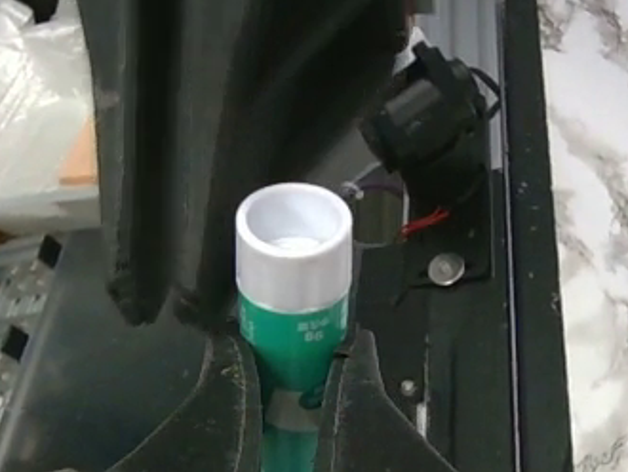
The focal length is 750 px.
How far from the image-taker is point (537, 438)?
1.598ft

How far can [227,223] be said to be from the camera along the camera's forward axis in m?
0.125

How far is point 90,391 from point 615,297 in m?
0.477

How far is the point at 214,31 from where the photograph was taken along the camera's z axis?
121mm

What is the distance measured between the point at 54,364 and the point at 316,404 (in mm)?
715

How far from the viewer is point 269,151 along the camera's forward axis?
0.126m

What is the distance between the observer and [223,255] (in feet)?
0.414

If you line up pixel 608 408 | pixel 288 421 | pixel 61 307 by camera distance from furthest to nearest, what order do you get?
pixel 61 307, pixel 608 408, pixel 288 421

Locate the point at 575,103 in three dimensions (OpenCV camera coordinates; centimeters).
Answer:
(22.5, -11.4, 63.5)

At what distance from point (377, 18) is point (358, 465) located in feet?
0.287

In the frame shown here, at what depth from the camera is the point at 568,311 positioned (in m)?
0.528

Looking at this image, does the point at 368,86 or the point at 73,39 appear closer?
the point at 368,86

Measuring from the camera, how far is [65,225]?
2.709ft

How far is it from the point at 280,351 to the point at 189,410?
0.025 m

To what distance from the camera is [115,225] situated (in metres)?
0.126

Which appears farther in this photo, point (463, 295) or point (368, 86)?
point (463, 295)

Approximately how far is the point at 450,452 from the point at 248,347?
41.7 centimetres

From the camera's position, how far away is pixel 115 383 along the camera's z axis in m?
0.702

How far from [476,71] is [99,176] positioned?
566 millimetres

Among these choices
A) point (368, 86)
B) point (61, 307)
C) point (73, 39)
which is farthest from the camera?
point (73, 39)

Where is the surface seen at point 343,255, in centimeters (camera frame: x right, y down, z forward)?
(0.5, 0.3, 11.8)

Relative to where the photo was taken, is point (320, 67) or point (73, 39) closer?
point (320, 67)

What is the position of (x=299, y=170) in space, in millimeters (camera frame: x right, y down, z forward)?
(-2, -12, 134)
